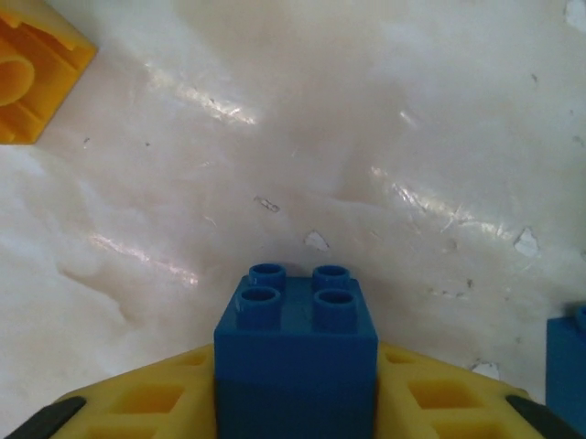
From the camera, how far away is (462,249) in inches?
3.70

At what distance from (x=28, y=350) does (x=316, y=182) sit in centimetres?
10.0

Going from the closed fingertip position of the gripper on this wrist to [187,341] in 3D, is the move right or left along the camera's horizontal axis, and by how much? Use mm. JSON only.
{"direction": "left", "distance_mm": 31}

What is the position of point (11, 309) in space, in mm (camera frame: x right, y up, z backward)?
(-83, -25, -105)

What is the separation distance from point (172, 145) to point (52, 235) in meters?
0.044

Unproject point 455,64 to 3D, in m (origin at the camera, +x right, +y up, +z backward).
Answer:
(0.039, 0.038, -0.085)

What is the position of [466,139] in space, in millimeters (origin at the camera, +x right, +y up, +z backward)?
(43, 21, -88)

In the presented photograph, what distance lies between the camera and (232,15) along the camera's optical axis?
86 millimetres

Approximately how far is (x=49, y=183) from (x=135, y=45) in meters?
0.044

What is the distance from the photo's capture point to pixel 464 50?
0.084m

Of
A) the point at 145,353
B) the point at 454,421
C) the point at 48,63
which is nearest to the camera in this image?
the point at 454,421

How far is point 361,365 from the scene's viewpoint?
7.2cm

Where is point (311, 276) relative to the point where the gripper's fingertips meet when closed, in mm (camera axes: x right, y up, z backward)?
(4, 21, -4)

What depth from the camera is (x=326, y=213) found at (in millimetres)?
94

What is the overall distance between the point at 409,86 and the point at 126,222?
8.1 cm

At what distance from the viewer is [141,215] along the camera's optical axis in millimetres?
97

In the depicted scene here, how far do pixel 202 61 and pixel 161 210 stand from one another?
0.130 ft

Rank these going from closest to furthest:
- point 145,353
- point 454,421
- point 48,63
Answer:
point 454,421 < point 48,63 < point 145,353

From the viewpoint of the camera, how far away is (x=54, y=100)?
0.296ft

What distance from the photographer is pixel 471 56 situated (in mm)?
85

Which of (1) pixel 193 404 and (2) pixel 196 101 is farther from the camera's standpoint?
(2) pixel 196 101

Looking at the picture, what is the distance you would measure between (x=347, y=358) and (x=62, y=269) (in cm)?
8.3

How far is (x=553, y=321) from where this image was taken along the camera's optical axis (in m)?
0.095

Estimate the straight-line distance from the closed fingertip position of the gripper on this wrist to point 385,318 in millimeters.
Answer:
27

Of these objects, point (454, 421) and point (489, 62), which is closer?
point (454, 421)
